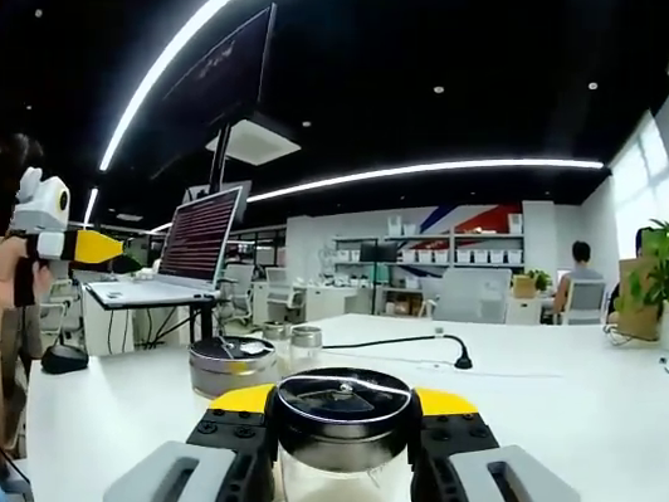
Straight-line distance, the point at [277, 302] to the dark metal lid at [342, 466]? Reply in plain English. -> The point at [277, 302] and the dark metal lid at [342, 466] sit about 373.9 cm from each other.
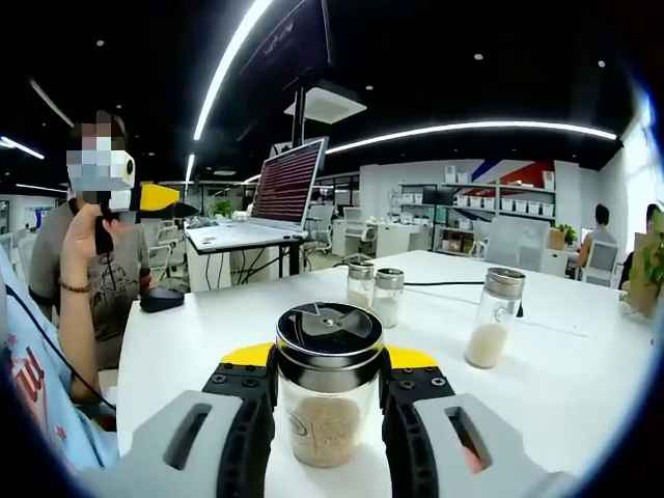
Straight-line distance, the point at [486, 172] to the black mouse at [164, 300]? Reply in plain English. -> The point at [486, 172] and the black mouse at [164, 300] sit about 537.4 cm from each other.
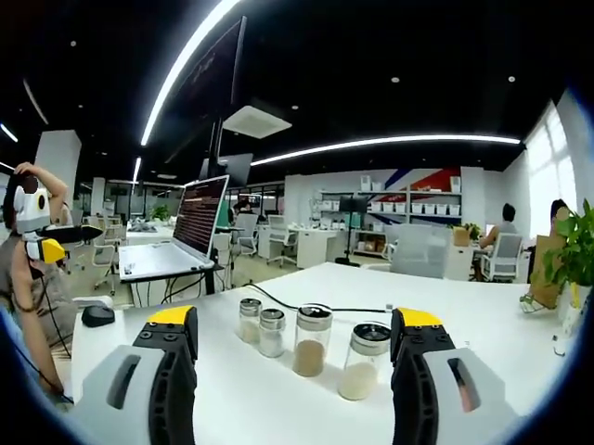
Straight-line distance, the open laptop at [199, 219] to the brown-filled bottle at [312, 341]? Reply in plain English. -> The open laptop at [199, 219] and the brown-filled bottle at [312, 341] sit about 47.6 cm from each other.
